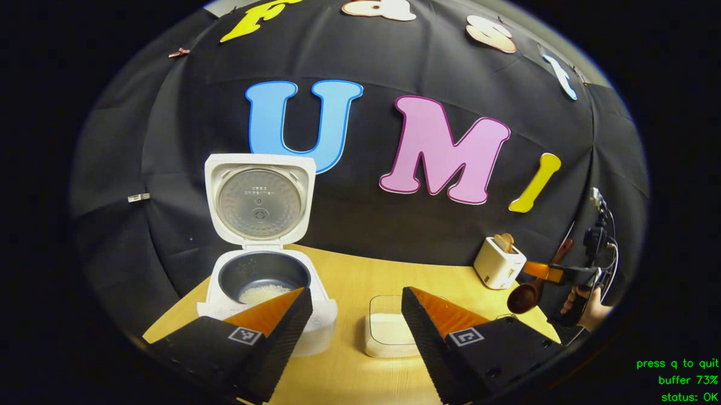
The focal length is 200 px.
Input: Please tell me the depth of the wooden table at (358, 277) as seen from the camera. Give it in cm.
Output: 61.3 cm
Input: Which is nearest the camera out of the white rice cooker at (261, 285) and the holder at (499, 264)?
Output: the white rice cooker
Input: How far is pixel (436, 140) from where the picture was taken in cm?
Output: 46.5 cm
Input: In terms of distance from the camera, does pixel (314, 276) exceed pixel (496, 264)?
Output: no
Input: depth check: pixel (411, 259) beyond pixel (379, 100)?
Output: yes
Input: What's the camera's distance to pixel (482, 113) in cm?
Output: 41.3 cm
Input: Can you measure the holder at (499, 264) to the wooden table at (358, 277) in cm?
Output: 51.6 cm
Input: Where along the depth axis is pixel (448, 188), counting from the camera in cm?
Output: 53.6 cm
